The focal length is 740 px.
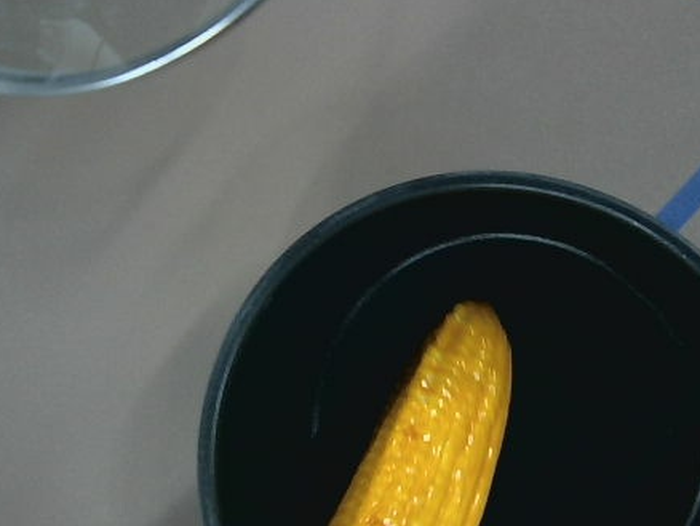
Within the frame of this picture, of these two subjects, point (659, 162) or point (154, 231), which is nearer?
point (659, 162)

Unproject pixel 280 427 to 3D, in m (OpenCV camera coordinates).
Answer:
(-0.026, 0.062, 0.282)

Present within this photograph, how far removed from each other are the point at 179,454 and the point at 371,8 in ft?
0.689

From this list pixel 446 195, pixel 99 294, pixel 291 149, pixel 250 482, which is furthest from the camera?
pixel 99 294

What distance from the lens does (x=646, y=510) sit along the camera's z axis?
0.894 ft

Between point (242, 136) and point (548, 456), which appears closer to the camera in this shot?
point (548, 456)

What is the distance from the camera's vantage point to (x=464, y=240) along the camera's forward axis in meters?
0.292

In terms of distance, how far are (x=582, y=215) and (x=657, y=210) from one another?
0.078m

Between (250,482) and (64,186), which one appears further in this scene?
(64,186)

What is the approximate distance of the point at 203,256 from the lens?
1.074 ft

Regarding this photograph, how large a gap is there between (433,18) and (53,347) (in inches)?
8.88

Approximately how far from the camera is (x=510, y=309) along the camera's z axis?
0.287m

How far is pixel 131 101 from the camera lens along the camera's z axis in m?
0.339

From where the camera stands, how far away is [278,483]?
27.6 cm

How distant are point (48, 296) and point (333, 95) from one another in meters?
0.162

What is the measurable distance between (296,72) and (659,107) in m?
0.150

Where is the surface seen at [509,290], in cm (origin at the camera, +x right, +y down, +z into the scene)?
(6.2, 1.1, 28.8)

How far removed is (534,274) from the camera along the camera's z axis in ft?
0.936

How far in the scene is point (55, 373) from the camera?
344 millimetres

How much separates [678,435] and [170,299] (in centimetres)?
21.5

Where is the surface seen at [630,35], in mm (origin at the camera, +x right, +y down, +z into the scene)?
(110, -89, 285)

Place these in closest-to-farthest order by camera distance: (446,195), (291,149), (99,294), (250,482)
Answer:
1. (446,195)
2. (250,482)
3. (291,149)
4. (99,294)

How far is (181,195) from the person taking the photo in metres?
0.331
